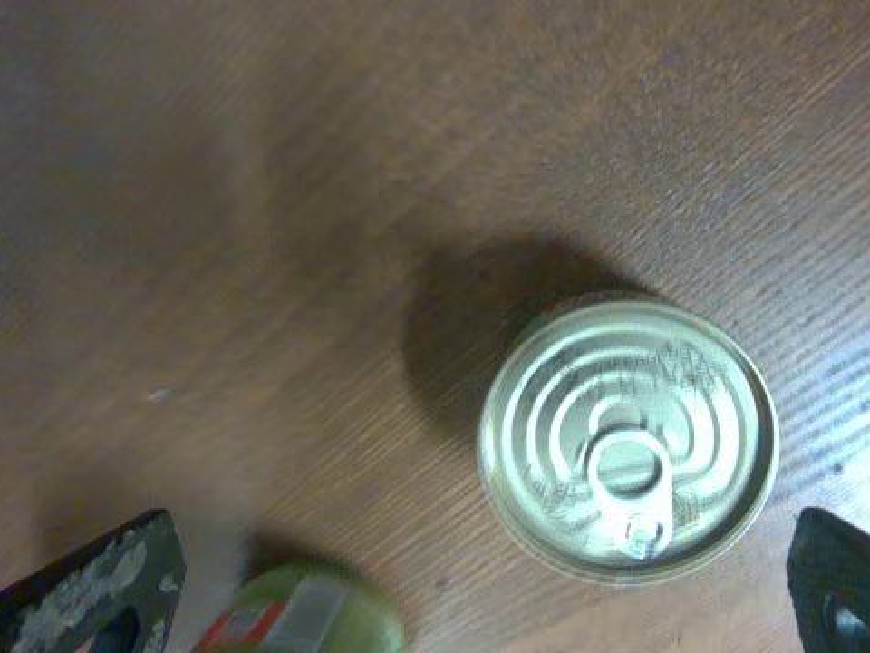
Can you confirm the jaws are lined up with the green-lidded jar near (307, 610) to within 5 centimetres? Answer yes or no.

no

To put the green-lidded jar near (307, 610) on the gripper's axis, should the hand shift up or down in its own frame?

down

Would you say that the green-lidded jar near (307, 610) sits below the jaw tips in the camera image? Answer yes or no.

yes

